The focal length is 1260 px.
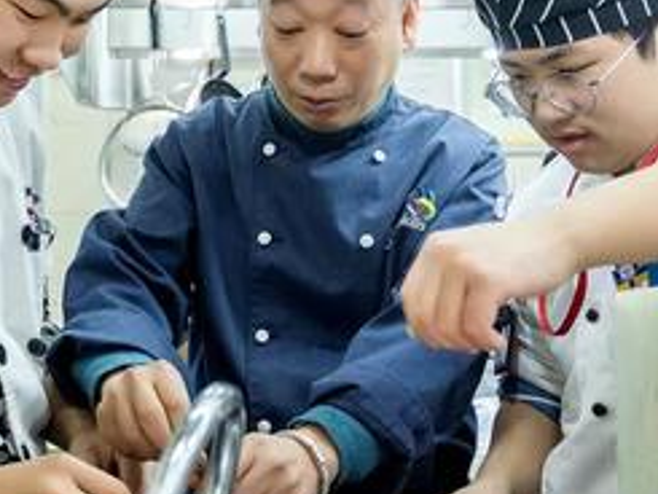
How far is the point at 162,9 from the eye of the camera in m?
2.41

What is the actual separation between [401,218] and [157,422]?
0.43 metres

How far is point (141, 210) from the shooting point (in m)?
1.62

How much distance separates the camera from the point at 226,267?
1601 mm

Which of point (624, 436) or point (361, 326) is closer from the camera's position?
point (624, 436)

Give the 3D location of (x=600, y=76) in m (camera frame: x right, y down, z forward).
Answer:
(0.31, -0.19, 1.43)

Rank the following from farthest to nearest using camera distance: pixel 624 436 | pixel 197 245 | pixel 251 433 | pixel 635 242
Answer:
pixel 197 245 → pixel 251 433 → pixel 624 436 → pixel 635 242

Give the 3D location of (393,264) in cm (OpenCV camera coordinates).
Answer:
(8, 2, 156)

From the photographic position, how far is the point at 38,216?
1.57m

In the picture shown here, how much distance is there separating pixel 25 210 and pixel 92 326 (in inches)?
6.9

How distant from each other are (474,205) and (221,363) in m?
0.37

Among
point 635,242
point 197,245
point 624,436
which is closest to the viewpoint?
point 635,242

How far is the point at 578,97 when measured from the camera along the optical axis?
1445mm

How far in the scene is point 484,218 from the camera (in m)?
1.60

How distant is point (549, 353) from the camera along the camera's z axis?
1.60m

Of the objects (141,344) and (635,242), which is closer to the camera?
(635,242)

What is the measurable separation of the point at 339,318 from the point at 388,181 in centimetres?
18

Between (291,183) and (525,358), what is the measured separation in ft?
1.22

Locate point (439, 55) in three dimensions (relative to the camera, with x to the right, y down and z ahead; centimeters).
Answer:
(22, -39, 258)

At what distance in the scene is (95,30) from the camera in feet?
8.08

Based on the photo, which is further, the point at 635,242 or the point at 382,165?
the point at 382,165

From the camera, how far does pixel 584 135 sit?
1.47 meters

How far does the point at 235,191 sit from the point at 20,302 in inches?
12.2
